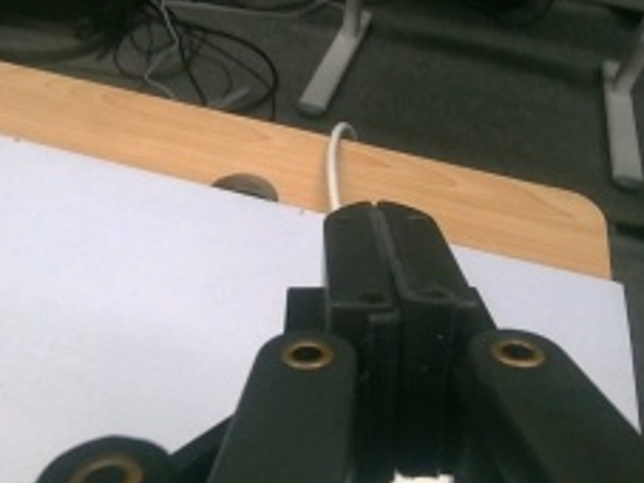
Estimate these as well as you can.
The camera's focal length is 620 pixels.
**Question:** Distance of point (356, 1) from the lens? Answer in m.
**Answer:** 1.69 meters.

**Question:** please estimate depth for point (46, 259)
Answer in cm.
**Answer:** 35 centimeters.

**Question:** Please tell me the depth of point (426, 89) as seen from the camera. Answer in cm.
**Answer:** 162 centimeters.

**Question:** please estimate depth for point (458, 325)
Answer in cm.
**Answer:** 8 centimeters.

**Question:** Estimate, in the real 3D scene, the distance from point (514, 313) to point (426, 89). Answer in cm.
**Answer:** 135 centimeters.

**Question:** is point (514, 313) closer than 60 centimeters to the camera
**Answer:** Yes.

